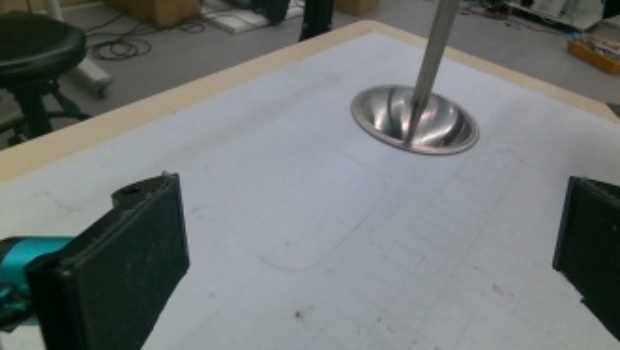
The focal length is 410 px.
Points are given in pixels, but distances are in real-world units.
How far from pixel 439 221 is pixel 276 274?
0.15 m

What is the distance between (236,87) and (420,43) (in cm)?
38.9

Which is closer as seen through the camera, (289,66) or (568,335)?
(568,335)

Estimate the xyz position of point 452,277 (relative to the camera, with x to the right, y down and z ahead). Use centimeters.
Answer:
(10.5, 7.6, 29.5)

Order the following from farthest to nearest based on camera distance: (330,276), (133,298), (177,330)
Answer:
1. (330,276)
2. (177,330)
3. (133,298)

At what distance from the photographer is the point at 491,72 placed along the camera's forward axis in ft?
2.10

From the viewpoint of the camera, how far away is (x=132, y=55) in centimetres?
191.9

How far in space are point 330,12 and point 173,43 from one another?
0.96 meters

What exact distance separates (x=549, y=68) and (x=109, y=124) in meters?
2.59

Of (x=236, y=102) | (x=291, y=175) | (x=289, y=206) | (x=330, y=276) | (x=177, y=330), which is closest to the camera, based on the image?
(x=177, y=330)

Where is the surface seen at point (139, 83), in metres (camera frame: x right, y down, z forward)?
(-0.708, -0.383, 1.723)

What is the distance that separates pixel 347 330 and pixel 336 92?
31.3 centimetres

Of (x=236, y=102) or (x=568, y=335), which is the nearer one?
(x=568, y=335)

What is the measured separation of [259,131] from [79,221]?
180mm

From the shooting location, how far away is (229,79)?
0.50 metres

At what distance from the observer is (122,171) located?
0.35 metres

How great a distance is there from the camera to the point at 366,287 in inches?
11.12

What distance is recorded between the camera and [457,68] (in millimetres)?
602

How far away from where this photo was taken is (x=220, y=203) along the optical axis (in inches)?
13.12

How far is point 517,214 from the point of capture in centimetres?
35.6

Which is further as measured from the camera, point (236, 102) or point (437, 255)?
point (236, 102)

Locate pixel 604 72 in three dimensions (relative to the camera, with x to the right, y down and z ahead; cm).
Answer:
(179.2, -62.8, 236.8)

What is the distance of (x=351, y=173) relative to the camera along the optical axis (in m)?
0.38
